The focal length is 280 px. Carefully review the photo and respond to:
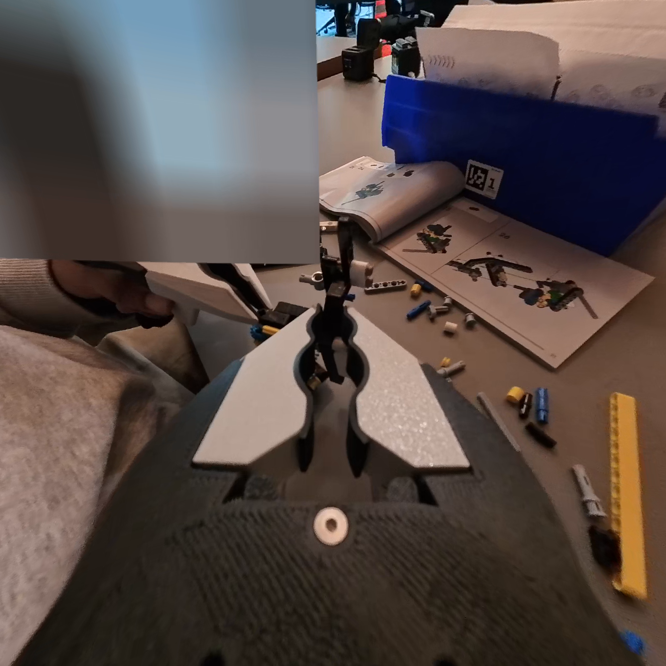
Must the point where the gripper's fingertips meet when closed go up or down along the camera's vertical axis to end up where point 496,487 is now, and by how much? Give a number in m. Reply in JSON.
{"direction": "down", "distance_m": 0.047}

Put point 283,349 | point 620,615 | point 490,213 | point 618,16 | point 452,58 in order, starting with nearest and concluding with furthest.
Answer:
point 283,349 → point 620,615 → point 618,16 → point 452,58 → point 490,213

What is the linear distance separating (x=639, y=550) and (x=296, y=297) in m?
0.259

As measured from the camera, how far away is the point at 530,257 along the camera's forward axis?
0.811 ft

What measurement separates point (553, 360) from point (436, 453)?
174mm

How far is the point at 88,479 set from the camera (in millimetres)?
138

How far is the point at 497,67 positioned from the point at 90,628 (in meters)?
0.346

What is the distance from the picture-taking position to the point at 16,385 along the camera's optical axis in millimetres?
146

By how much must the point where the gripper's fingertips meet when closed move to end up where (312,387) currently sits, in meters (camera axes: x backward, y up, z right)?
(-0.045, -0.053, -0.015)

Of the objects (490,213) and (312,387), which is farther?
(490,213)

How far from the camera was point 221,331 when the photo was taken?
0.254 meters

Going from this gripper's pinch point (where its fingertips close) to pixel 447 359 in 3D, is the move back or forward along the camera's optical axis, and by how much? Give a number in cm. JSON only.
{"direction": "forward", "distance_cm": 4.5}

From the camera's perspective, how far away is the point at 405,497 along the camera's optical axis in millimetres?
57

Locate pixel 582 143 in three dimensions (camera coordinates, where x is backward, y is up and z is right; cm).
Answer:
(-20.2, 13.7, 18.1)

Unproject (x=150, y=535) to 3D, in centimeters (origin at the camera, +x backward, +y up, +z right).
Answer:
(-5.2, -3.8, -3.4)

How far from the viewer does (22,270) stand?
19.9 centimetres

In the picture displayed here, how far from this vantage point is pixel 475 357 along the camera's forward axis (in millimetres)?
203

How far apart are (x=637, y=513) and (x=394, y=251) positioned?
236 millimetres

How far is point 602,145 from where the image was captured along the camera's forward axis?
0.194m

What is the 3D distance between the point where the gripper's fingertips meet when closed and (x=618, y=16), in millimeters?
246

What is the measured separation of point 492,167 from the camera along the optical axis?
0.879 feet

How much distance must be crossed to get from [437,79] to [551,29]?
0.316ft

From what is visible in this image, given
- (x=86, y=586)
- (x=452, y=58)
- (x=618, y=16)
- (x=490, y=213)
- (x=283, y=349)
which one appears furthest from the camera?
(x=490, y=213)

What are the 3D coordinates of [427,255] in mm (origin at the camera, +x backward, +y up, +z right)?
(-266, 74, 90)

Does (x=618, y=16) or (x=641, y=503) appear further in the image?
(x=618, y=16)

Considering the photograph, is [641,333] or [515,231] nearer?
[641,333]

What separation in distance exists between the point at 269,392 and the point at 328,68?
3.022ft
